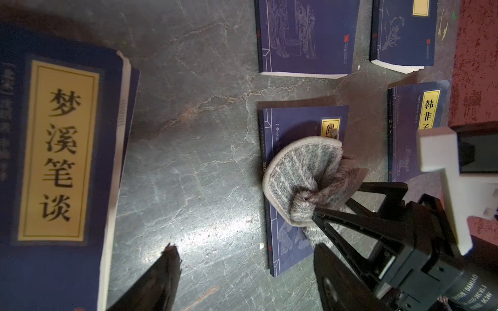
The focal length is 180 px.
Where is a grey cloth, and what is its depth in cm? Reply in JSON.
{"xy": [312, 177], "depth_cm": 21.7}
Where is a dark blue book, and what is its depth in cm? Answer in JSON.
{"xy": [417, 103], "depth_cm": 34.0}
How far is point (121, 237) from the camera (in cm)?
14.0
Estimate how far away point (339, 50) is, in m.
0.219
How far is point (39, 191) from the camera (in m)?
0.096
